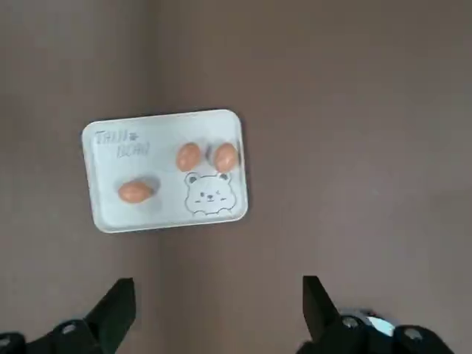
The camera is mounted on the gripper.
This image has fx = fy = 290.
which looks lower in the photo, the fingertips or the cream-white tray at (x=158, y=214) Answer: The fingertips are lower in the photo.
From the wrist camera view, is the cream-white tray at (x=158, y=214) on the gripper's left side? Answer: yes
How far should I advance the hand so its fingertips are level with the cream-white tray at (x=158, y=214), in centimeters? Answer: 41.5 cm in the pointing direction.
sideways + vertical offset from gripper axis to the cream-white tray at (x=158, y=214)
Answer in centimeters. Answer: You'd move 15.0 cm left and 6.6 cm down.
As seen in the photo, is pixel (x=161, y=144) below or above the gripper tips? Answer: In the photo, pixel (x=161, y=144) is above the gripper tips.
